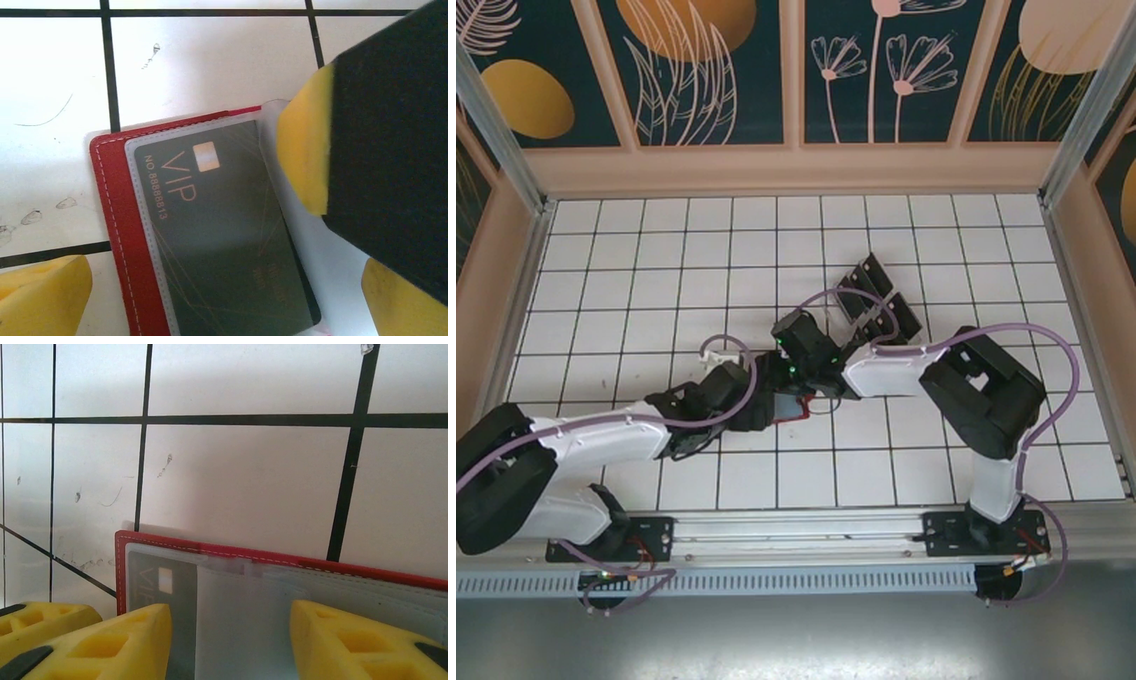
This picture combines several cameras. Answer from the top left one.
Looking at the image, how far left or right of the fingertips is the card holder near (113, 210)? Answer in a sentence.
I'd say 0.04 metres to the left.
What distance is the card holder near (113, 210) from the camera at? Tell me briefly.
Roughly 0.10 metres from the viewpoint.
